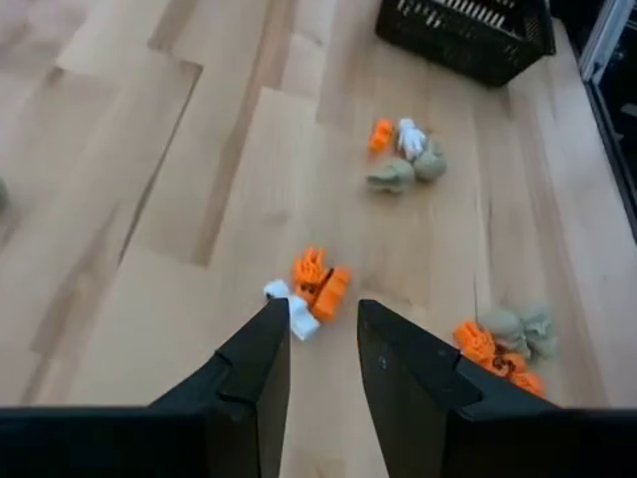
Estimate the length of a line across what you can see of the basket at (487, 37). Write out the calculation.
True size ≈ 13.5 cm
Edges: (390, 43), (552, 43)
Size in pixels = 552 − 390 = 162 px
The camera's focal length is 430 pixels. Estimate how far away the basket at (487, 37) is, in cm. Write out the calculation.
Depth = focal length × true size / size in pixels = 430 × 13.5 / 162 = 35.8 cm
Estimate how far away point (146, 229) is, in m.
0.235
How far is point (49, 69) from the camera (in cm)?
27.1
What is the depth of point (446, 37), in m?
0.364
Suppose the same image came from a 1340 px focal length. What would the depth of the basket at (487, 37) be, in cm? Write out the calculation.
Depth = focal length × true size / size in pixels = 1340 × 13.5 / 162 = 111.7 cm
